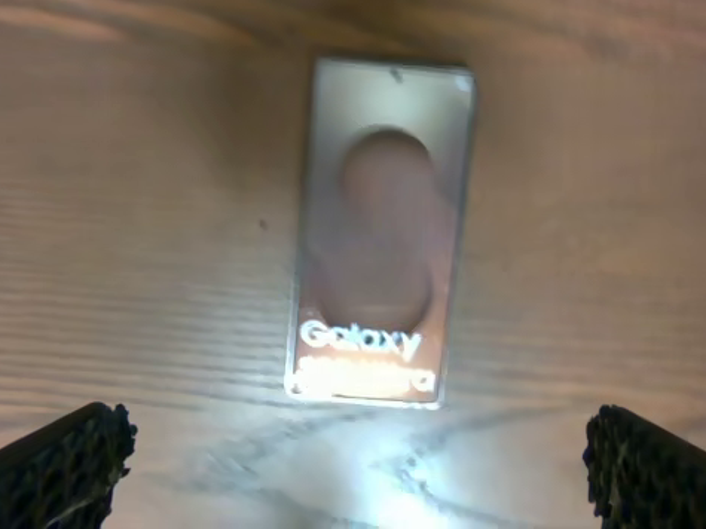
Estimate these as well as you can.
[request] What's the vertical misalignment between the gripper heading and the phone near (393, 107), seen in the wrist cam? Use centimeters.
[reply] About 3.8 cm up.
[request] Estimate the left/right move needed to align the gripper with the phone. Use centimeters.
[reply] Probably 1.6 cm right.
